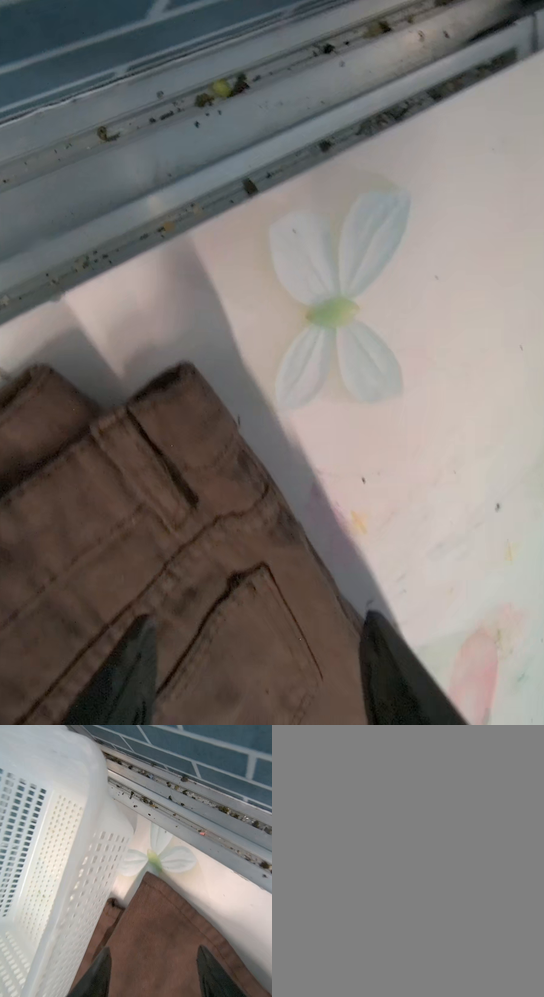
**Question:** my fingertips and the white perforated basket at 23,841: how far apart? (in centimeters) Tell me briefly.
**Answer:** approx 30.9 cm

